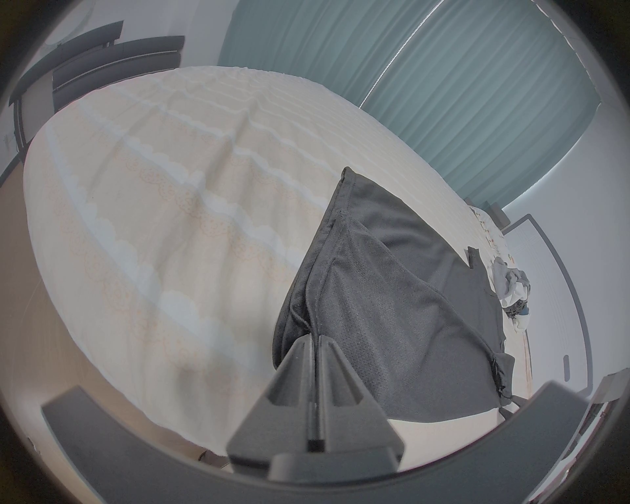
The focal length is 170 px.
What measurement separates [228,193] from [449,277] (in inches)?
12.95

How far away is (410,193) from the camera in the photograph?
343 mm

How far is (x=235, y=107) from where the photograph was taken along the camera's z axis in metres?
0.208

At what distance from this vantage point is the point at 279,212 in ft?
0.475

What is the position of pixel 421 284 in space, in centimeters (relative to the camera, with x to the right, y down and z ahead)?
(12.4, 3.7, 17.7)

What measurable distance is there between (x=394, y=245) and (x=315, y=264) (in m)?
0.120

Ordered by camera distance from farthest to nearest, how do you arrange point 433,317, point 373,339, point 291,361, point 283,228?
point 433,317 → point 283,228 → point 373,339 → point 291,361

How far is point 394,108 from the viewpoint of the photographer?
1.087 meters

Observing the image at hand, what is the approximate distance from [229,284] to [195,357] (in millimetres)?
47

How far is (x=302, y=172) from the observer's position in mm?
190

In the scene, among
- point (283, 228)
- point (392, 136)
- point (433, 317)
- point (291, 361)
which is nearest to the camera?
point (291, 361)

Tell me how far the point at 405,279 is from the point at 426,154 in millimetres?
1710

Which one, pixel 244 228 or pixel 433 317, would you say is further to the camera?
pixel 433 317

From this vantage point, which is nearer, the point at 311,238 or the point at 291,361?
the point at 291,361

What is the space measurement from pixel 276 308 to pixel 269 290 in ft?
0.042

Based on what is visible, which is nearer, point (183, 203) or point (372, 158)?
point (183, 203)

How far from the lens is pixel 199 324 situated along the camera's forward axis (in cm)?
7.9

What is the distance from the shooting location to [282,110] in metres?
0.276

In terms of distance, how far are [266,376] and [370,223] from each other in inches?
7.06

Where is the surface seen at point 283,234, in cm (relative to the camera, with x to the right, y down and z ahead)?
(-2.5, -1.4, 13.6)

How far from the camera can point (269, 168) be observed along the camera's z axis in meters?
0.168

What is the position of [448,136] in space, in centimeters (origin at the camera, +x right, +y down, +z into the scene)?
(116.8, -101.1, 106.5)

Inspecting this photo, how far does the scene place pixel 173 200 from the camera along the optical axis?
100 millimetres
